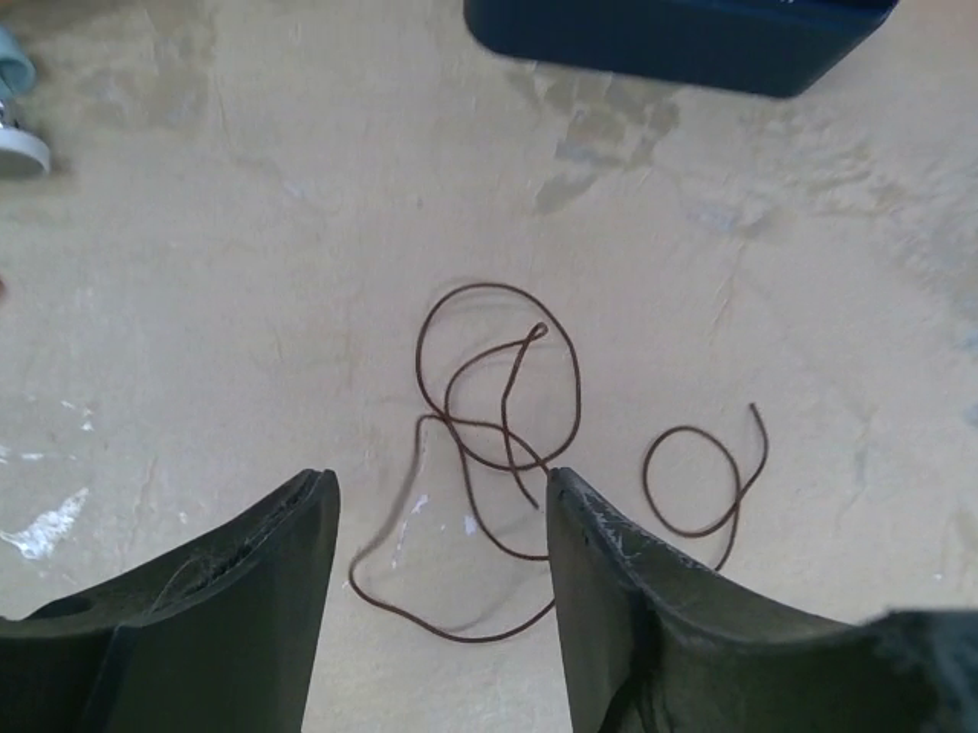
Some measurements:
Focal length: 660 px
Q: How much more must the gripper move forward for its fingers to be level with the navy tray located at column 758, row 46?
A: Roughly 22.2 cm.
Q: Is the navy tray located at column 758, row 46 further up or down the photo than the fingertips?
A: Up.
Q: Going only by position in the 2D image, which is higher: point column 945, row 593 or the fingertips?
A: The fingertips.
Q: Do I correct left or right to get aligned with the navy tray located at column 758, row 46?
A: right
